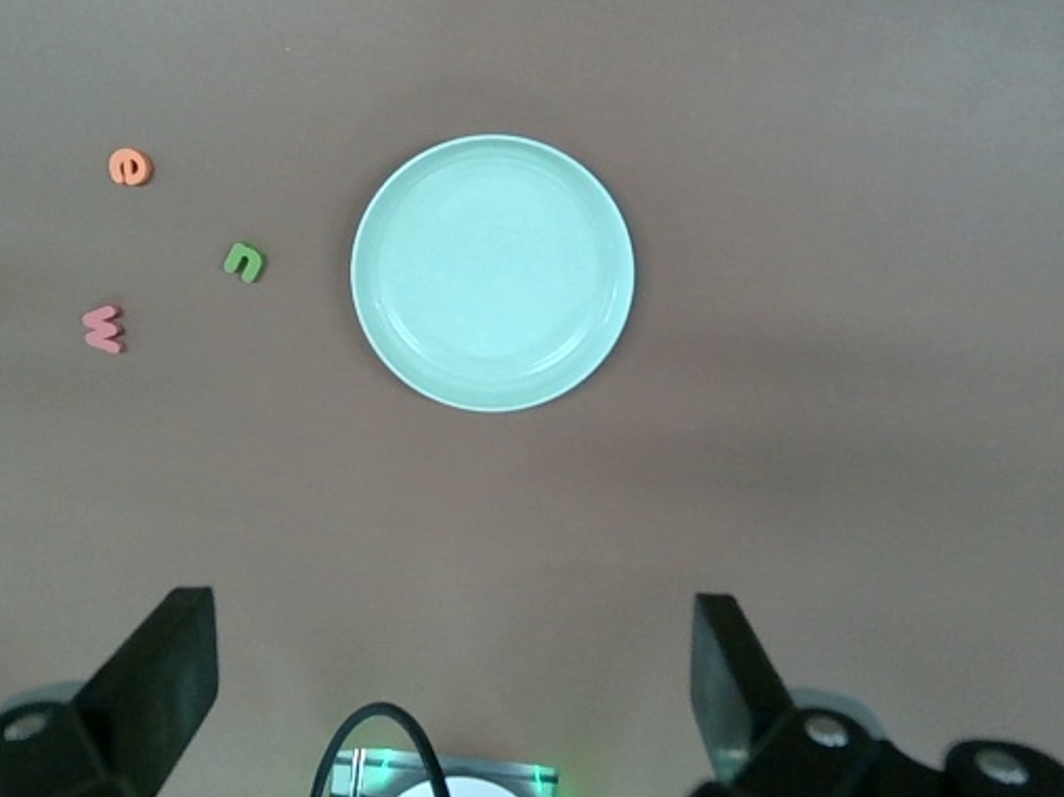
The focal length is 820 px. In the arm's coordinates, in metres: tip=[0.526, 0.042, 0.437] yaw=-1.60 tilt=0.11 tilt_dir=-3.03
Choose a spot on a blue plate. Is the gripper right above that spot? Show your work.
Blue plate: at (494, 265)
Spot straight below the gripper: (485, 265)
Gap right in the image ~ 0.007 m
Gap up in the image ~ 0.001 m
Image right, in the arm's axes = (cos(yaw), sin(yaw)) = (cos(-1.60), sin(-1.60)) = (-0.029, -1.000)
Image up, in the arm's axes = (-sin(yaw), cos(yaw)) = (1.000, -0.029)
Move = gap right * image right + gap up * image up = 0.007 * (-0.029, -1.000) + 0.001 * (1.000, -0.029) = (0.001, -0.007) m
New position = tip + move = (0.526, 0.042) + (0.001, -0.007) = (0.527, 0.035) m
Length of the move = sqrt(0.001**2 + (-0.007)**2) = 0.007 m
Lined up (within 0.02 m)? 0.007 < 0.02, so yes
